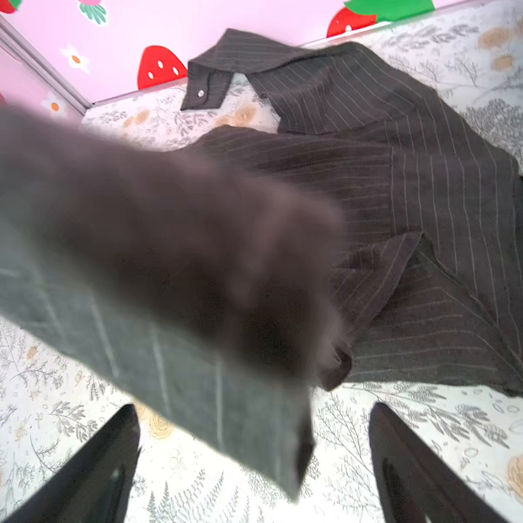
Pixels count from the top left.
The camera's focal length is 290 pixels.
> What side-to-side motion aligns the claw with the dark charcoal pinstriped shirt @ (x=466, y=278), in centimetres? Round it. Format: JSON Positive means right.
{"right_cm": 18}
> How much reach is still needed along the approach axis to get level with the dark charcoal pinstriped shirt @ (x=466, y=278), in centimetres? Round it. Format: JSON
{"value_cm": 14}
